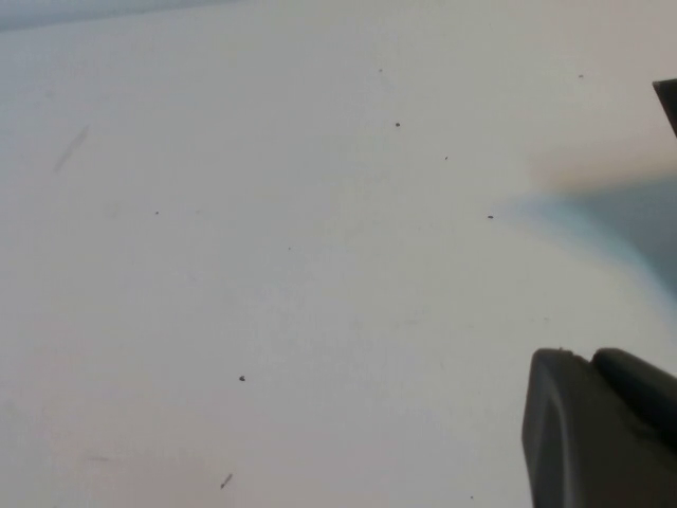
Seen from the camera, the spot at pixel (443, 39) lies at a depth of 45.0 cm.
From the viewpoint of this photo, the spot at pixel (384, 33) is 46.5 cm away.
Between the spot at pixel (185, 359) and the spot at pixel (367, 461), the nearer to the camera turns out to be the spot at pixel (367, 461).
